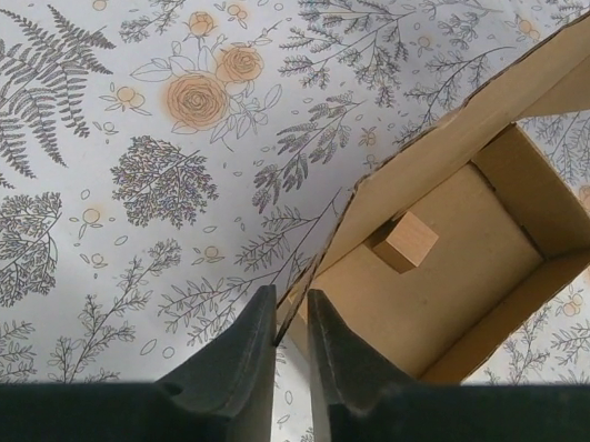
Prompt: Would the gripper fingertips undershoot the small wooden block near (x=405, y=242) given a forward move of 4 centimeters? Answer yes or no.
Response: Yes

Prompt: To move the small wooden block near (x=405, y=242) onto the spot where the box near (x=470, y=180) is, which way and how far in camera left/right, up/down and forward/back?
Response: Right by 6 centimeters, then up by 4 centimeters, then forward by 5 centimeters

